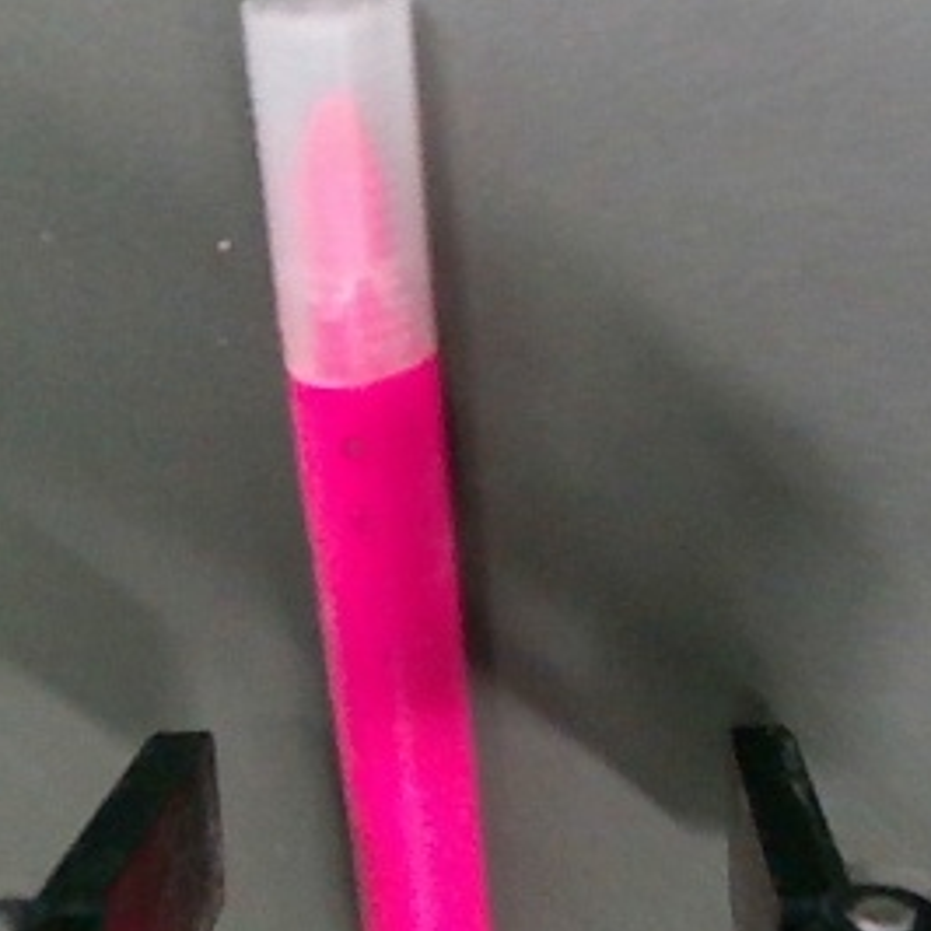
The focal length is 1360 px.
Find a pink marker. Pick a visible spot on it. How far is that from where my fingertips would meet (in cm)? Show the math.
Where the fingertips would meet: at (475, 853), depth ≈ 16.4 cm
Pink marker: at (379, 607), depth ≈ 14.1 cm
Forward = object depth - fingertip depth = 14.1 - 16.4 = -2.3 cm
Right of the fingertips ≈ -0.8 cm
Down from the fingertips ≈ -3.4 cm
Total distance = sqrt(forward^2 + right^2 + down^2) = sqrt((-2.3)^2 + (-0.8)^2 + (-3.4)^2) = 4.2 cm
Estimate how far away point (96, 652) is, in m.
0.168
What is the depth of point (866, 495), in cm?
13.9
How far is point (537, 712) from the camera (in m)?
0.159
